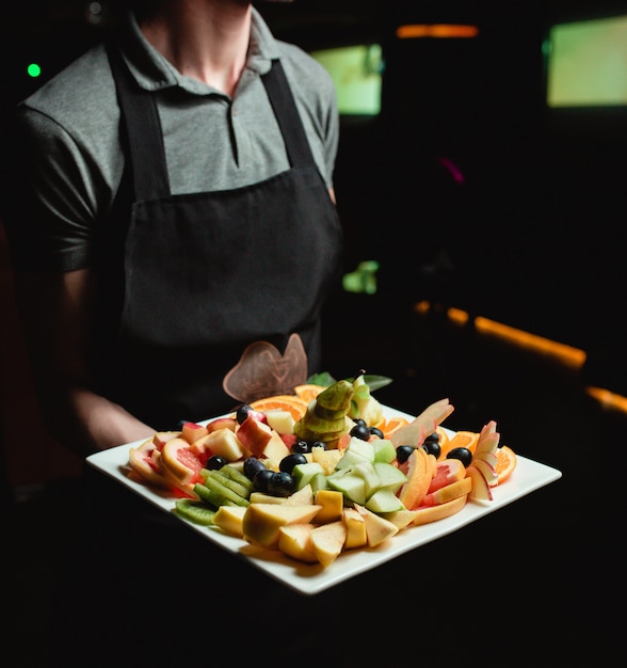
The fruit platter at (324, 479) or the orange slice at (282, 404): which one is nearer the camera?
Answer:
the fruit platter
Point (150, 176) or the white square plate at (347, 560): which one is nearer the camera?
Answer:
the white square plate at (347, 560)
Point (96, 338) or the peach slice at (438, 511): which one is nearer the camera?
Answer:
the peach slice at (438, 511)
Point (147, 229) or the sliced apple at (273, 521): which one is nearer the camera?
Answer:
the sliced apple at (273, 521)
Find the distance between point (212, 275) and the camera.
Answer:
1263 millimeters
